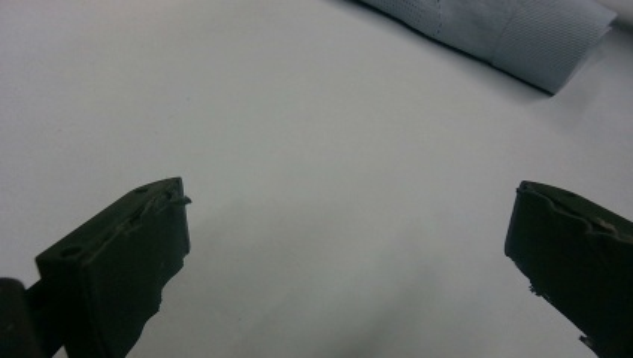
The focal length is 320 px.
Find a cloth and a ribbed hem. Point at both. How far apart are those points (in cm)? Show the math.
Cloth: at (533, 36), depth: about 23.7 cm
Ribbed hem: at (554, 29), depth: about 23.0 cm
Gap in the image plane: about 1.0 cm
Depth gap = 23.7 - 23.0 = 0.7 cm
Distance = sqrt(gap in the image plane^2 + depth gap^2) = sqrt(1.0^2 + 0.7^2) = 1.2 cm
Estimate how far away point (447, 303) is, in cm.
13.9
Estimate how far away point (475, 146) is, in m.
0.20
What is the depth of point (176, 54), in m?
0.23
